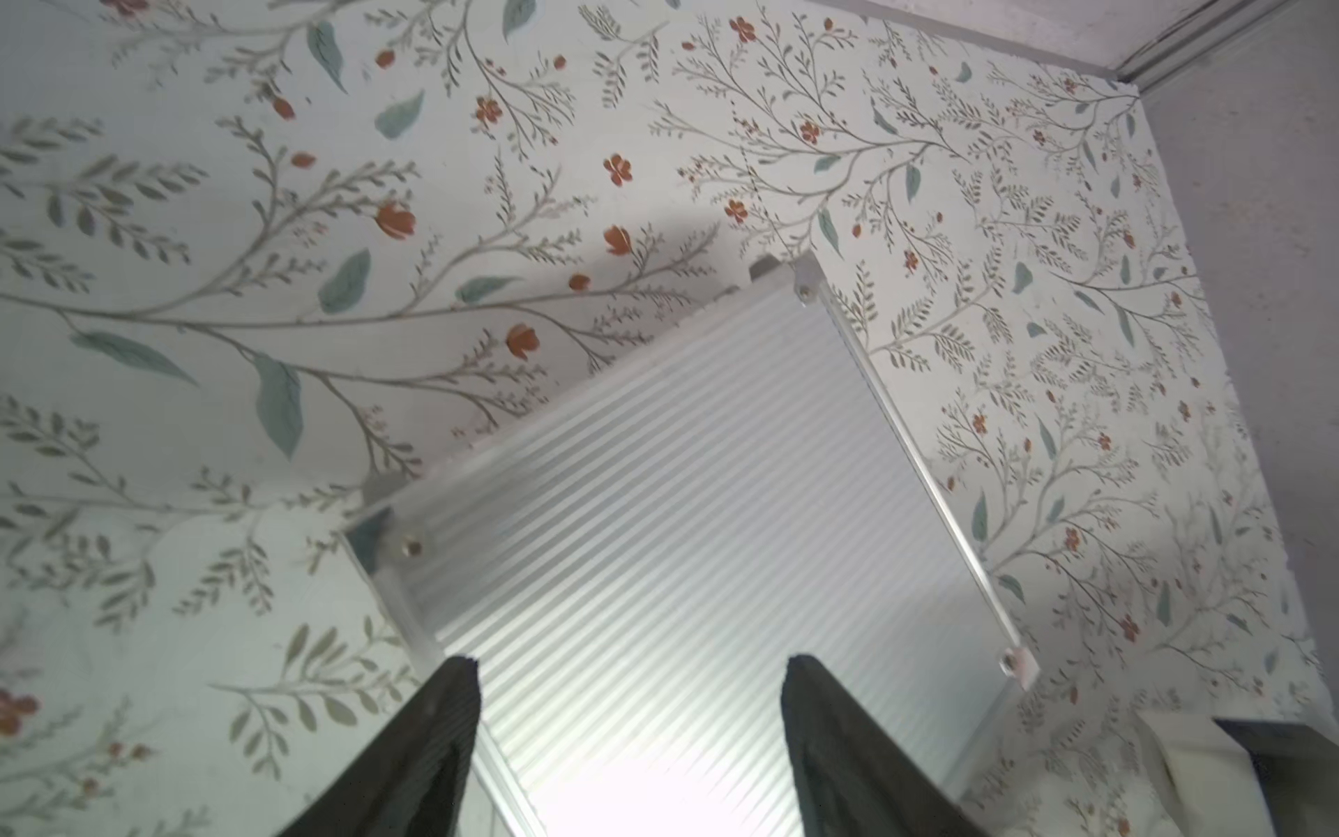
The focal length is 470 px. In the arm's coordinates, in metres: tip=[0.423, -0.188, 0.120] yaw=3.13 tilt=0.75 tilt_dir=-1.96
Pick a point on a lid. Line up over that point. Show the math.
Lid: pixel (687, 506)
Spot straight below the gripper: (586, 624)
Error right in the image ≈ 0.036 m
Error up in the image ≈ 0.033 m
Image right, in the arm's axes = (cos(yaw), sin(yaw)) = (cos(3.13), sin(3.13)) = (-1.000, 0.012)
Image up, in the arm's axes = (-sin(yaw), cos(yaw)) = (-0.012, -1.000)
Move = error right * image right + error up * image up = 0.036 * (-1.000, 0.012) + 0.033 * (-0.012, -1.000) = (-0.036, -0.033) m
New position = tip + move = (0.423, -0.188) + (-0.036, -0.033) = (0.387, -0.221) m
Distance to move = sqrt((-0.036)^2 + (-0.033)^2) = 0.049 m
Lined up to begin with (within 0.02 m)? 0.049 >= 0.02, so no
